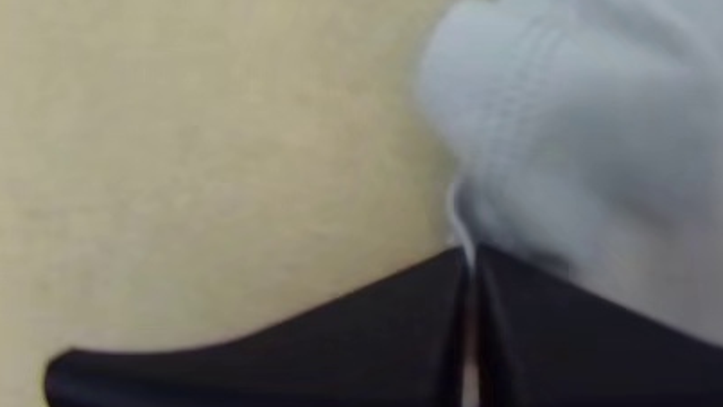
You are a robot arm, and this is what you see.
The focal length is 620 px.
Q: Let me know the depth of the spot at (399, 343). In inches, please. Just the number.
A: 2.5
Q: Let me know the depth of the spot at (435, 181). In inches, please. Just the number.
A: 4.8
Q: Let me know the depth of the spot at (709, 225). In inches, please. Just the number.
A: 4.2
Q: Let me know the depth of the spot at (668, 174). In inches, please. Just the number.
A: 4.1
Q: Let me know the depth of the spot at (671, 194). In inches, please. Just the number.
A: 4.2
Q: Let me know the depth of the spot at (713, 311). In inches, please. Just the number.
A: 4.2
